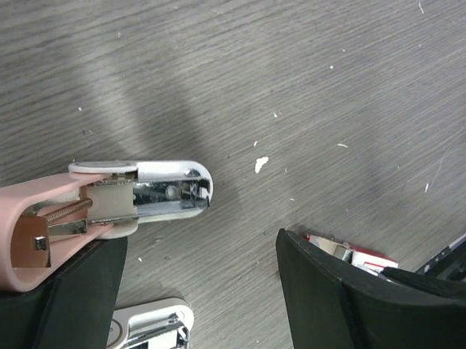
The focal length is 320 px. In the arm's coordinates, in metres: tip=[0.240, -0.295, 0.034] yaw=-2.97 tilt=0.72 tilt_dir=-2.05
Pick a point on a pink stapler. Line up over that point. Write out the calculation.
Pink stapler: pixel (10, 236)
Where the gripper would land: (181, 217)
Gap right in the image ≈ -0.070 m
Gap up in the image ≈ 0.033 m, ignoring height (the point only appears below the landing spot because of the viewpoint)
Image right, in the arm's axes = (cos(yaw), sin(yaw)) = (cos(-2.97), sin(-2.97)) = (-0.985, -0.171)
Image up, in the arm's axes = (-sin(yaw), cos(yaw)) = (0.171, -0.985)
Move = gap right × image right + gap up × image up = -0.070 × (-0.985, -0.171) + 0.033 × (0.171, -0.985) = (0.075, -0.021) m
Goal = tip + move = (0.240, -0.295) + (0.075, -0.021) = (0.315, -0.316) m
Length of the move = √(0.075² + (-0.021)²) = 0.078 m
Already lined up (within 0.02 m)? 0.078 ≥ 0.02, so no
